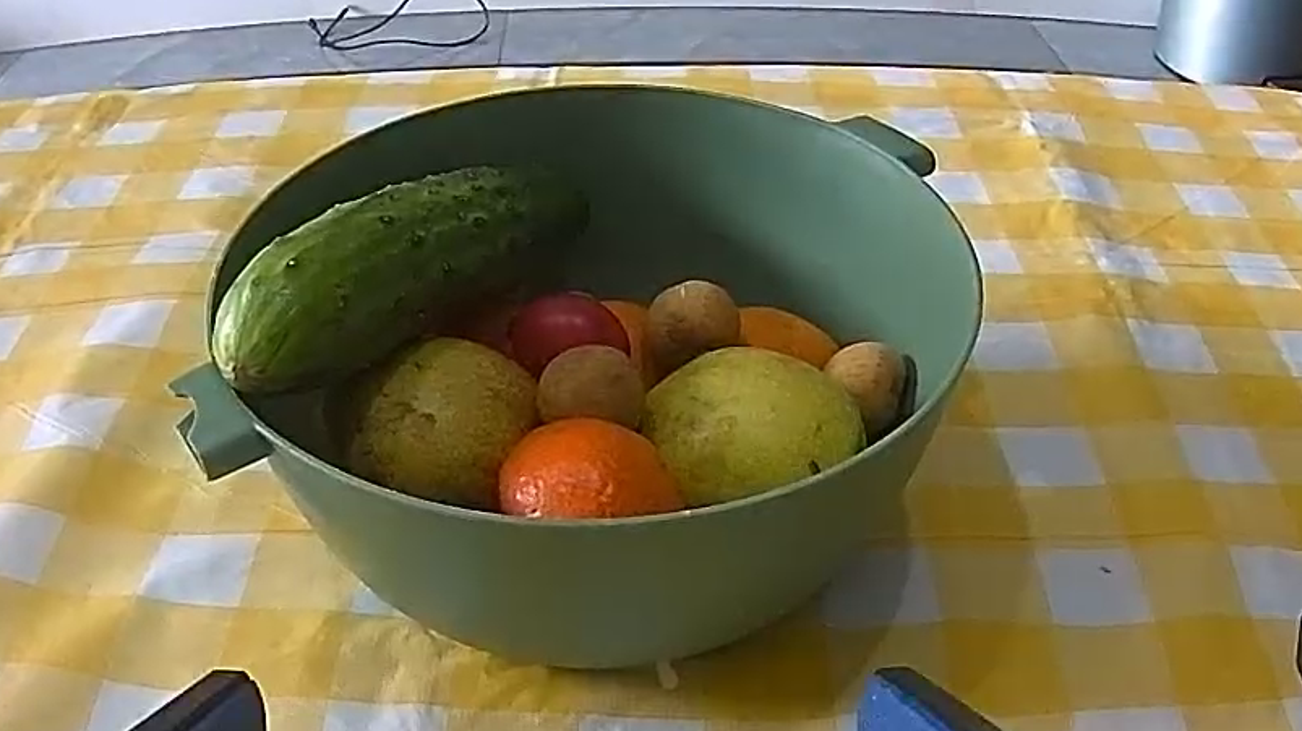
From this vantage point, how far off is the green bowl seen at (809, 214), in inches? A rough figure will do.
14 inches
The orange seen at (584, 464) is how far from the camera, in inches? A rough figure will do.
10 inches
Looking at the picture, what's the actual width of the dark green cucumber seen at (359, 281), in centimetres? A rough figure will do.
4 centimetres
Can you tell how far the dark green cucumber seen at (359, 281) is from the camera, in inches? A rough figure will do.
11 inches
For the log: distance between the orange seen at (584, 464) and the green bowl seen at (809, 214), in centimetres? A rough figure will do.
14 centimetres
